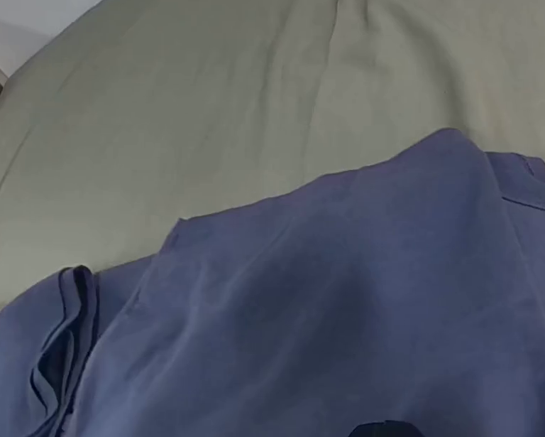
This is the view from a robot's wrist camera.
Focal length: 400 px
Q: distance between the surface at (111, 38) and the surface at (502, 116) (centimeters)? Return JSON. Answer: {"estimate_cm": 65.9}
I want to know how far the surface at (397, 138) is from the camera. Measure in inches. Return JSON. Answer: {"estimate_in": 8.6}
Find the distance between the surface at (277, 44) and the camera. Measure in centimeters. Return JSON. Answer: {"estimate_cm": 34.4}
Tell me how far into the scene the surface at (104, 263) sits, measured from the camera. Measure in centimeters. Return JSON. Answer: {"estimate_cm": 28.0}
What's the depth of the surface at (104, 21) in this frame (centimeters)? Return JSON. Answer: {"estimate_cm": 77.4}
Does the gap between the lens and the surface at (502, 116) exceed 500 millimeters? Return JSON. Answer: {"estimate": false}
